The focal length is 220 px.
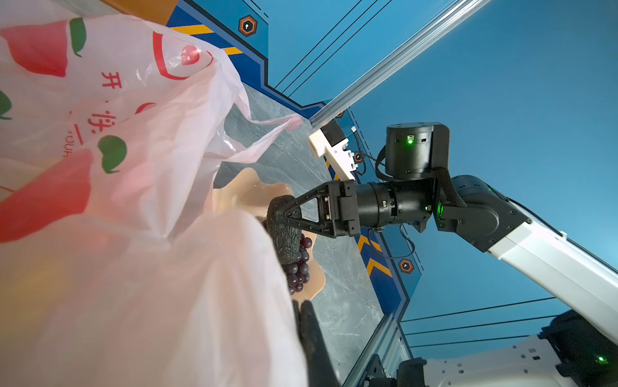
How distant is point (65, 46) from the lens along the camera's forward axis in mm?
192

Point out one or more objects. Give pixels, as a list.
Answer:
- dark avocado (284, 231)

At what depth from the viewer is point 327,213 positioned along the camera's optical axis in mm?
269

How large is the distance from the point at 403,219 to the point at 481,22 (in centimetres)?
72.2

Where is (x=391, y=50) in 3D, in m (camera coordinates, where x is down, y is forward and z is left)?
(-0.438, 0.723, -0.304)

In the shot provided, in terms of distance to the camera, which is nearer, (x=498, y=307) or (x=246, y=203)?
(x=246, y=203)

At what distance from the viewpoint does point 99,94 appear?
200 millimetres

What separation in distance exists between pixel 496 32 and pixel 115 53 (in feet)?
2.927

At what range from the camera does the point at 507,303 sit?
0.579 m

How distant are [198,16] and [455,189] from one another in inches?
21.84

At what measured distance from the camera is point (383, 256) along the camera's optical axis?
76.3 centimetres

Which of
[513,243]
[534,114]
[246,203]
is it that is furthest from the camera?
[534,114]

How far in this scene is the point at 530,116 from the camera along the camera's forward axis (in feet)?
1.876

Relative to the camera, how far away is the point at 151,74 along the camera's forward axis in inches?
8.05

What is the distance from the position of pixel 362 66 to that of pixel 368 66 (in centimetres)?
2.7

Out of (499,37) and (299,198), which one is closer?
(299,198)

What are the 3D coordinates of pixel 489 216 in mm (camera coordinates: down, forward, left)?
(27, 239, -208)

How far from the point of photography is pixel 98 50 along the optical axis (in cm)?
19.6
